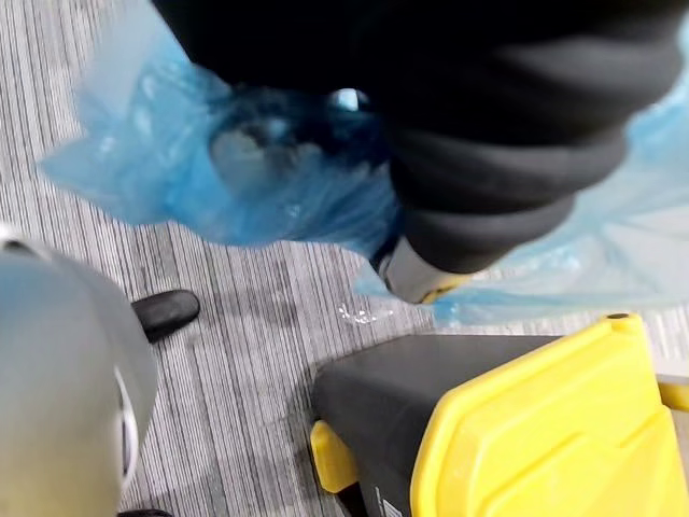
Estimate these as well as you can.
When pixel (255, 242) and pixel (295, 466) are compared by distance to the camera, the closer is pixel (255, 242).
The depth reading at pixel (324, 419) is 54.9 centimeters.
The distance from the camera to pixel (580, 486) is 24.8 centimeters.
